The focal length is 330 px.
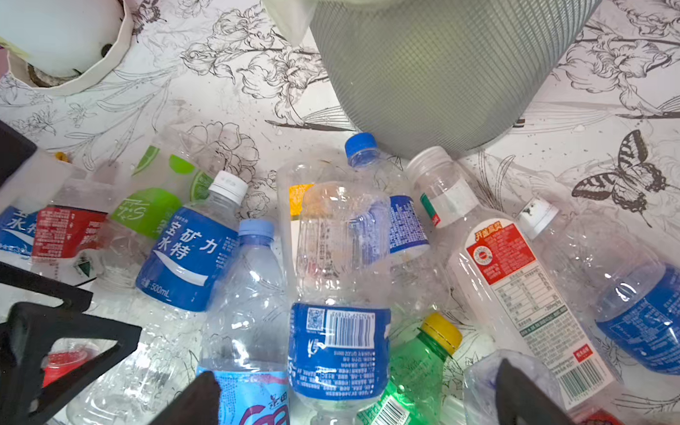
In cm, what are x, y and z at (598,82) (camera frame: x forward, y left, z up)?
(31.8, -26.6, 12.4)

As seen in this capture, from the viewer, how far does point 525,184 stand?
30.3 centimetres

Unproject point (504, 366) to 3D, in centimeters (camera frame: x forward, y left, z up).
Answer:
(9.4, -4.8, -4.2)

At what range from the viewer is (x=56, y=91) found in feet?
1.397

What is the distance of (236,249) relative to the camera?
11.54 inches

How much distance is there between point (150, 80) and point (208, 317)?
306 millimetres

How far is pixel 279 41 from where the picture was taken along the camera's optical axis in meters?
0.405

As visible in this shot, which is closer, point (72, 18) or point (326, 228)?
point (326, 228)

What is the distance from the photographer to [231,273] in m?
0.273

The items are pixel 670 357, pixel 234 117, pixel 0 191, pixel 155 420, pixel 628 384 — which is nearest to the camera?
pixel 155 420

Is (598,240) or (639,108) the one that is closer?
(598,240)

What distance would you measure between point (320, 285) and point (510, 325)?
134 mm

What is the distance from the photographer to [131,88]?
0.422m

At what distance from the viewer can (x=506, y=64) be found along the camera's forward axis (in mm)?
215

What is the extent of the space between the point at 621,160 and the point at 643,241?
7.2cm

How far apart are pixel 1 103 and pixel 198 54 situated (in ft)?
0.903

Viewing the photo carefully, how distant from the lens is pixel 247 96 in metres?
0.388

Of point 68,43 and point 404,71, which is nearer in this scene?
point 404,71

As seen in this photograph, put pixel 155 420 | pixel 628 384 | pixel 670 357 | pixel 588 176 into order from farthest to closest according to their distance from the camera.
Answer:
1. pixel 588 176
2. pixel 628 384
3. pixel 670 357
4. pixel 155 420

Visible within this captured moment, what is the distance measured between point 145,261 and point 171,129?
0.171 m

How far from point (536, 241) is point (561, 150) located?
0.338ft

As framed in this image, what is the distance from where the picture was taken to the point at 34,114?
437mm

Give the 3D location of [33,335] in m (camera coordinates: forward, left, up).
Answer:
(0.165, 0.146, -0.055)
